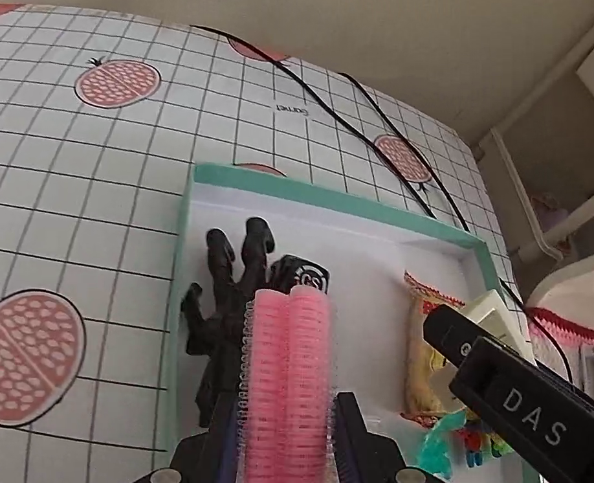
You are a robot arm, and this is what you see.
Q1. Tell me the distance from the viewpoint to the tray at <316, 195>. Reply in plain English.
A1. Somewhere near 24.6 centimeters.

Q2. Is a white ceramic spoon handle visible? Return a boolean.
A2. False

